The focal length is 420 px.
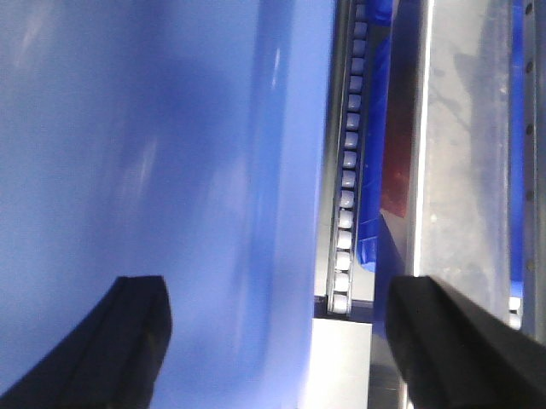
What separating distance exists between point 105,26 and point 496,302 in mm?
253

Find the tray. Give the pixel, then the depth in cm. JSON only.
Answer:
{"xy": [171, 170], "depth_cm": 24.1}

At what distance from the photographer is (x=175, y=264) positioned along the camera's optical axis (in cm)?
23.3

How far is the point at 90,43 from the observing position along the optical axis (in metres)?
0.25

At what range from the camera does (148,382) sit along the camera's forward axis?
0.302 feet

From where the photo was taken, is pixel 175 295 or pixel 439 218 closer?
pixel 439 218

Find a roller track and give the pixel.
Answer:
(345, 170)

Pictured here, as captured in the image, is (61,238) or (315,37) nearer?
(315,37)

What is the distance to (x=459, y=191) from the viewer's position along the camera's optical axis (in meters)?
0.18

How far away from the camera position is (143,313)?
91mm

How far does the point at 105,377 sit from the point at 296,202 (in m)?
0.10

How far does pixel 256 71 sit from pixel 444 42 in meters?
0.10

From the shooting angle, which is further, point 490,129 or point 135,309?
point 490,129

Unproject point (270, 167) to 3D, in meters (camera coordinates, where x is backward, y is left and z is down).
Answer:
(-0.212, 0.001, -0.012)

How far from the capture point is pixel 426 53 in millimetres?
200

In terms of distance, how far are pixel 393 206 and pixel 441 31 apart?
0.09 metres

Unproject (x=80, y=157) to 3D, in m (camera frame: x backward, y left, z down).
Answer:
(-0.239, 0.108, -0.019)

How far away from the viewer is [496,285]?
177mm

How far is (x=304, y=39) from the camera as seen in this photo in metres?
0.17
